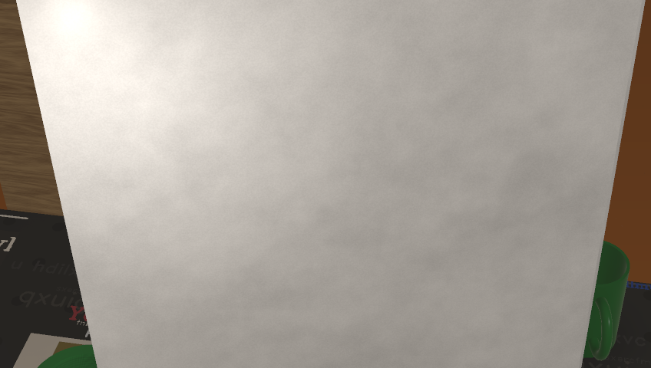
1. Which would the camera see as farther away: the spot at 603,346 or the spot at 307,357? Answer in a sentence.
I'd go with the spot at 603,346.
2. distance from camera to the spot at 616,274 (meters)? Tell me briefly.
Close to 1.135 metres.
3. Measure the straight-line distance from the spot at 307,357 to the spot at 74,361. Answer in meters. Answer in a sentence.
They're about 0.485 metres apart.
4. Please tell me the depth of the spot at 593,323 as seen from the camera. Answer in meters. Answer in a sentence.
I'd estimate 1.112 metres.
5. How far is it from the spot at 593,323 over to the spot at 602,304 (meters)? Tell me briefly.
Roughly 0.038 metres.
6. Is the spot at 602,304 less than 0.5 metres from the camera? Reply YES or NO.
NO
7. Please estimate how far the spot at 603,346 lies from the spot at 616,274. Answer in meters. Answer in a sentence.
I get 0.086 metres.
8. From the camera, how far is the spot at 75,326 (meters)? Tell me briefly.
Somewhere near 1.192 metres.
